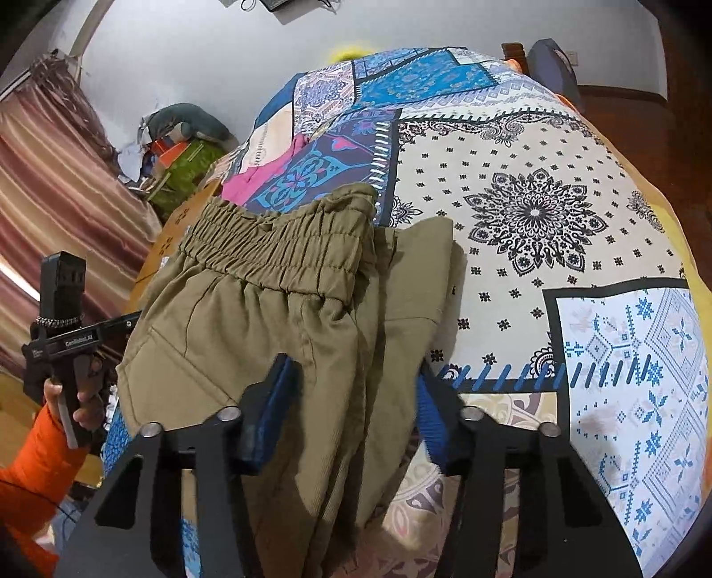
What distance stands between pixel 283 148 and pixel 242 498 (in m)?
0.64

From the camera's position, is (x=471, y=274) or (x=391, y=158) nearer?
(x=471, y=274)

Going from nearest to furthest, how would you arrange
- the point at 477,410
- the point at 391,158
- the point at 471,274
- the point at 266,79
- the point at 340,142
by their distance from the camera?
the point at 477,410 < the point at 471,274 < the point at 391,158 < the point at 340,142 < the point at 266,79

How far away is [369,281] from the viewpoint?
5.23 inches

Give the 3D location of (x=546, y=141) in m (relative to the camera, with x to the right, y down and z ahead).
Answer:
(0.182, -0.140, 0.172)

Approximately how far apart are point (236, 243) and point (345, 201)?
8.1 cm

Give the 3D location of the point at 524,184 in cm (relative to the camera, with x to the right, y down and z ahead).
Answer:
(13.9, -8.7, 17.0)

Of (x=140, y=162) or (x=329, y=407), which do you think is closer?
(x=329, y=407)

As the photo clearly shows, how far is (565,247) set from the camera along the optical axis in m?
0.13

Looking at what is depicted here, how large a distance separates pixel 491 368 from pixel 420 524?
7.7 cm

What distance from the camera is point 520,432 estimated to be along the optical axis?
6.4cm

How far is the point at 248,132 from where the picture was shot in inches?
57.63

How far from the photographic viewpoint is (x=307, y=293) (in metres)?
0.13

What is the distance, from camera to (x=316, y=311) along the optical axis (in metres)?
0.13

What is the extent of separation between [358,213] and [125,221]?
191.0 centimetres

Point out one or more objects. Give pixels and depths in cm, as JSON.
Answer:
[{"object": "pants", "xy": [267, 320], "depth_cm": 13.5}]

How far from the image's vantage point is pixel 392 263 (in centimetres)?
14.2

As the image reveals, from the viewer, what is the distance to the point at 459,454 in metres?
0.06
